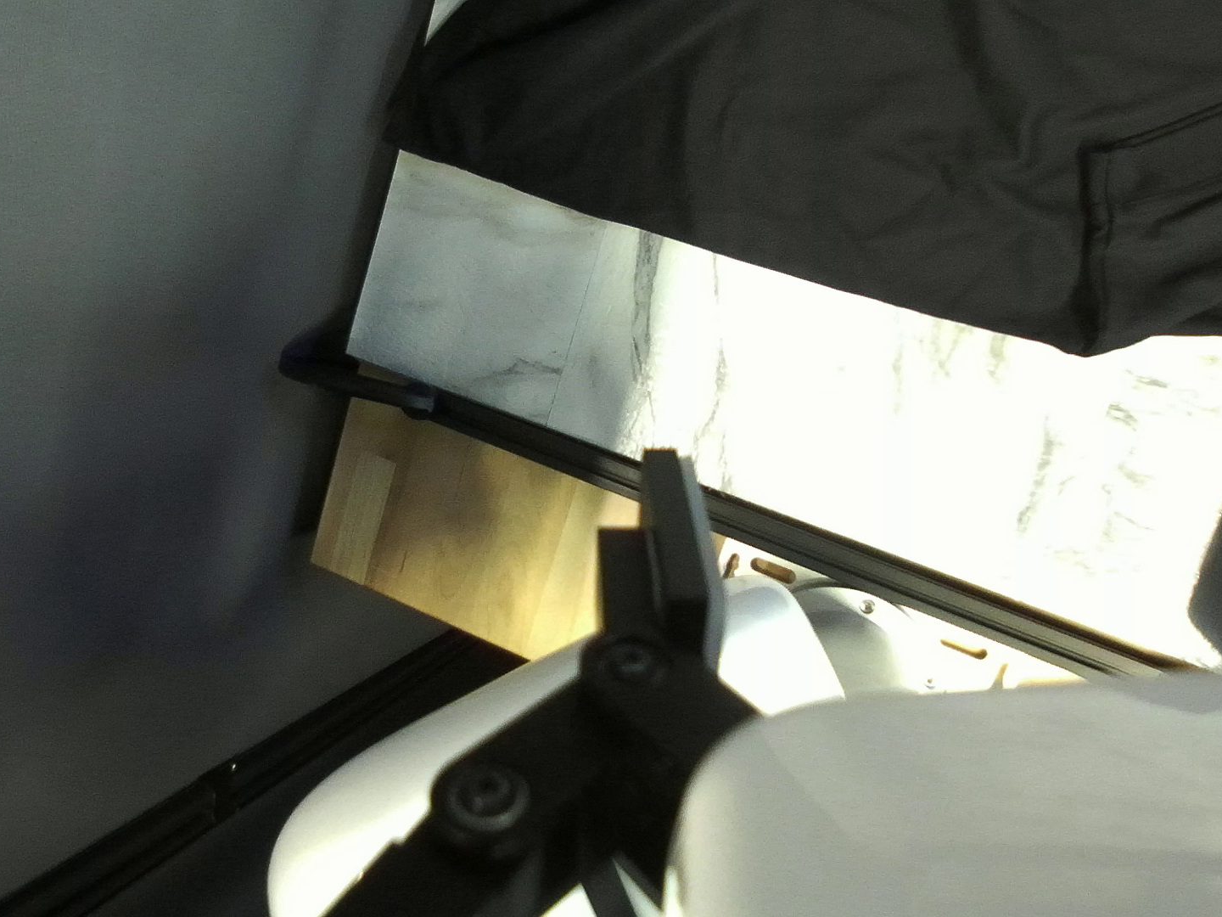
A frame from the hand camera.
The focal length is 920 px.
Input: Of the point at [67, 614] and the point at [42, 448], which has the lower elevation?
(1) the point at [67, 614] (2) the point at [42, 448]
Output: (1)
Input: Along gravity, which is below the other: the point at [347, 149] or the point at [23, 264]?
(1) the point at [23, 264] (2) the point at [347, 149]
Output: (2)
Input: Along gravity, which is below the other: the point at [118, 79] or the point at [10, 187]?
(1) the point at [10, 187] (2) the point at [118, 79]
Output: (2)
